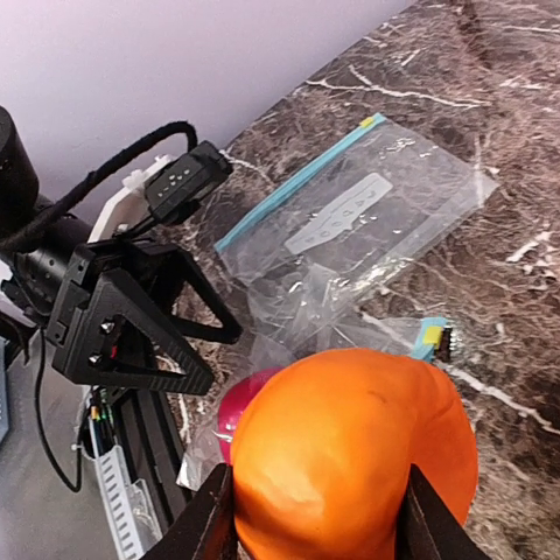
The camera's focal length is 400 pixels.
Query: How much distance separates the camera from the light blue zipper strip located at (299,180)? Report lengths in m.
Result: 0.409 metres
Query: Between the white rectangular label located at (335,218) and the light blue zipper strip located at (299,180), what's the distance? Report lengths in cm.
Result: 7.8 centimetres
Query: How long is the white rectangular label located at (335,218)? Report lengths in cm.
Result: 10.7 centimetres
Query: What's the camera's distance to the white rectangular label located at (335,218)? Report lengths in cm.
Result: 35.8 centimetres
